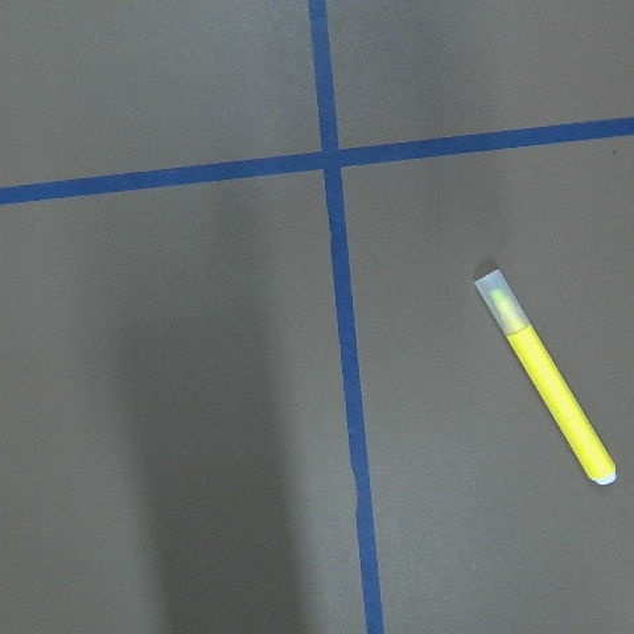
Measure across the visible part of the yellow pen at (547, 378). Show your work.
True size ≈ 13.4 cm
Edge pixels: (486, 276), (609, 482)
Apparent size = sqrt((609 - 486)^2 + (482 - 276)^2) = 240 px
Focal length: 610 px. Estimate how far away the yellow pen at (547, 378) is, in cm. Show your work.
Distance = focal length * true size / apparent size = 610 * 13.4 / 240 = 34.1 cm
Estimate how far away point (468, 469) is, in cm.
35.5
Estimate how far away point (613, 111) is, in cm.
34.5
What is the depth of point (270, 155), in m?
0.356
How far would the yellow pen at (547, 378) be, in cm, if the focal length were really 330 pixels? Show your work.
Distance = focal length * true size / apparent size = 330 * 13.4 / 240 = 18.4 cm
